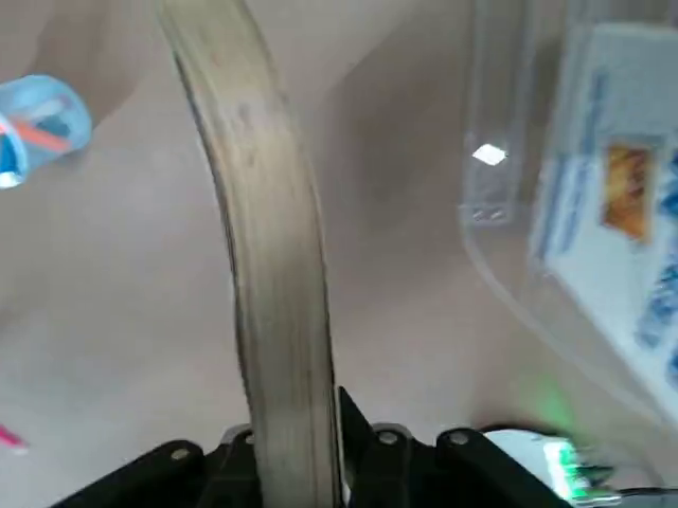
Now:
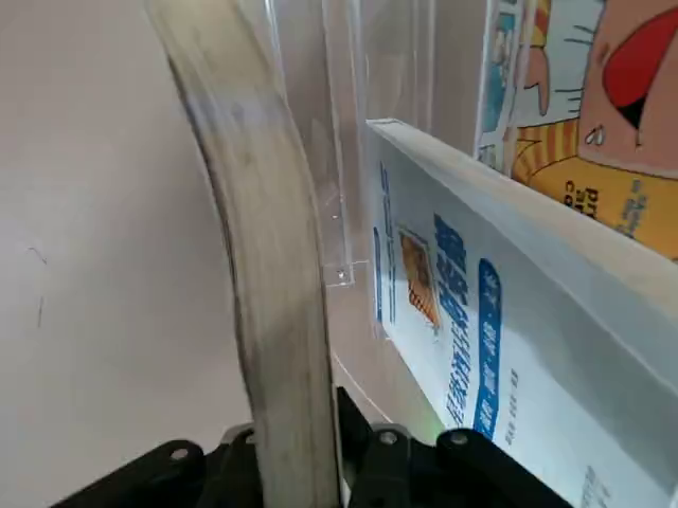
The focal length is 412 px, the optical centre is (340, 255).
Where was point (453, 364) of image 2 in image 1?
[661, 281]
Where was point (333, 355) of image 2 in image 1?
[464, 301]
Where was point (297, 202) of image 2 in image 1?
moved
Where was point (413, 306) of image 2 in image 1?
[607, 226]
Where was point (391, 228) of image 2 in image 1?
[592, 143]
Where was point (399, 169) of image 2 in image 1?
[633, 65]
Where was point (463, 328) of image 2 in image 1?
out of view
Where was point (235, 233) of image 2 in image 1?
moved
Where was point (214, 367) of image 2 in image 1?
[347, 294]
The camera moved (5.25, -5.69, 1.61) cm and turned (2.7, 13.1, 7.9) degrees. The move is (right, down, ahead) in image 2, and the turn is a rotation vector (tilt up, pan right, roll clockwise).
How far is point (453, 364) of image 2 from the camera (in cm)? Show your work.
In image 1: (661, 281)
Lens distortion: small
Corrected for the turn = (661, 281) rotated by (-2.7, -13.1, -7.9) degrees = (533, 263)
Disparity in y = 263 − 364 = -101 px
Pixels from centre = 263 − 255 = 8 px
Depth = (focal length × move down − pixels from centre × move ahead) ÷ disparity = (412 × (-5.69) − 8 × 1.61) ÷ (-101) = (-2344.28 − 12.88) ÷ (-101) = -2357.16 ÷ (-101) = 23.3 cm
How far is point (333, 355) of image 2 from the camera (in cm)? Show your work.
In image 1: (464, 301)
Lens distortion: small
Corrected for the turn = (464, 301) rotated by (-2.7, -13.1, -7.9) degrees = (373, 308)
Disparity in y = 308 − 355 = -47 px
Pixels from centre = 308 − 255 = 53 px
Depth = (focal length × move down − pixels from centre × move ahead) ÷ disparity = (412 × (-5.69) − 53 × 1.61) ÷ (-47) = (-2344.28 − 85.33) ÷ (-47) = -2429.61 ÷ (-47) = 51.7 cm
